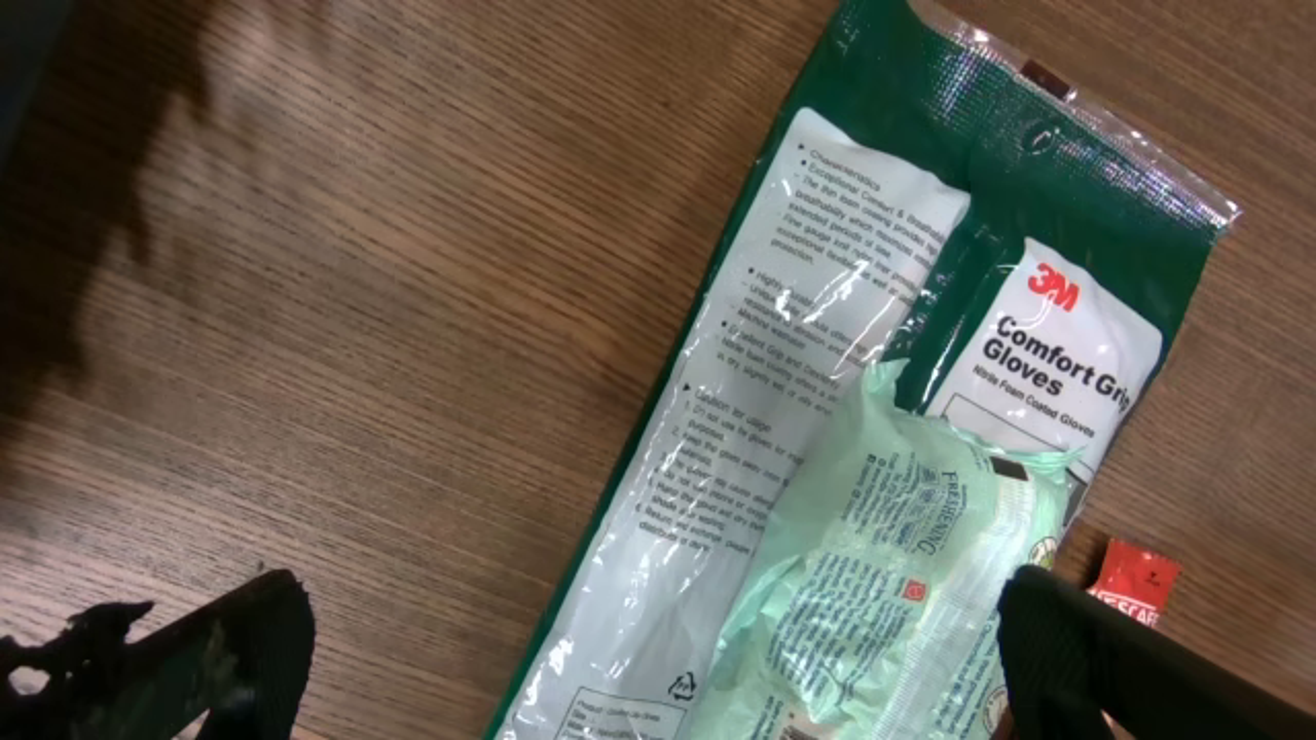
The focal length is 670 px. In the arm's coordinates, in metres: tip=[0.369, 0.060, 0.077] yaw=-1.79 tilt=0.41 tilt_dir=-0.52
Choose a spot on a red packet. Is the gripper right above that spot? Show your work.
Red packet: pixel (1140, 574)
Going straight down, the gripper lands at: (617, 477)
Gap right in the picture ≈ 0.159 m
Gap up in the picture ≈ -0.033 m
Picture right, in the arm's axes = (cos(yaw), sin(yaw)) = (cos(-1.79), sin(-1.79)) = (-0.217, -0.976)
Picture up, in the arm's axes = (-sin(yaw), cos(yaw)) = (0.976, -0.217)
Move = gap right × picture right + gap up × picture up = 0.159 × (-0.217, -0.976) + (-0.033) × (0.976, -0.217) = (-0.067, -0.148) m
Target = tip + move = (0.369, 0.060) + (-0.067, -0.148) = (0.302, -0.088) m
Distance to move = √((-0.067)² + (-0.148)²) = 0.162 m
Lined up (within 0.02 m)? 0.162 ≥ 0.02, so no
